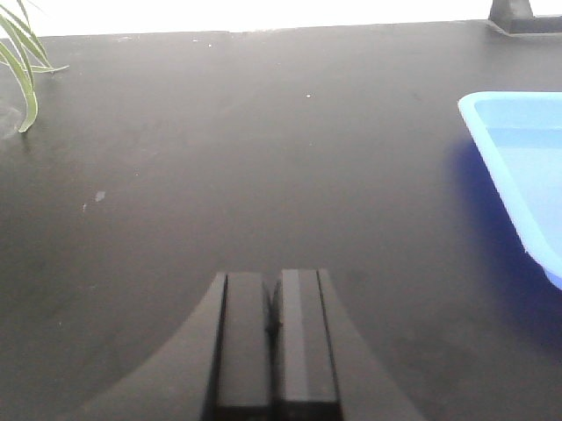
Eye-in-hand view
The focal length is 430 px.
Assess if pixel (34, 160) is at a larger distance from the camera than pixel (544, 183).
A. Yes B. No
A. Yes

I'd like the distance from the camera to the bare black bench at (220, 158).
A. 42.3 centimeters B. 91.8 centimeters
A. 42.3 centimeters

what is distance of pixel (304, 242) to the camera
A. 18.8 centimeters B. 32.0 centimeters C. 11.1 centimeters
B. 32.0 centimeters

